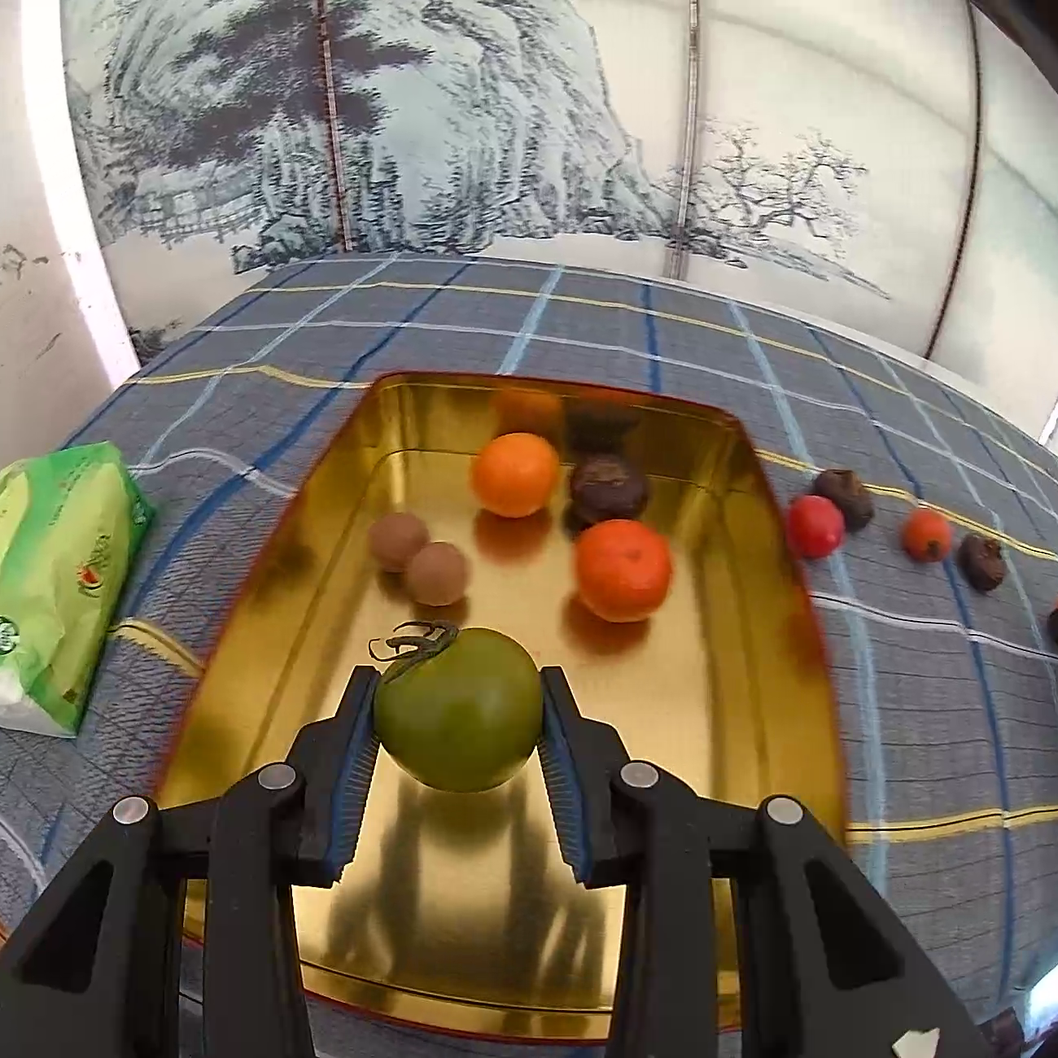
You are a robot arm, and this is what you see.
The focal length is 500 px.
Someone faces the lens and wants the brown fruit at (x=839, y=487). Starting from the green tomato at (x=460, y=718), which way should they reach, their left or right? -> left
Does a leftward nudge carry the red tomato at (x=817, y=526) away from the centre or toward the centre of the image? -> toward the centre
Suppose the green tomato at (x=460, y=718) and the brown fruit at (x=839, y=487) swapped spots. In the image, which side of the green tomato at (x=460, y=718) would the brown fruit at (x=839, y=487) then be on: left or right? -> left
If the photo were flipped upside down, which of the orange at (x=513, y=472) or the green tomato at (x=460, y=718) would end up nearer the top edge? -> the green tomato
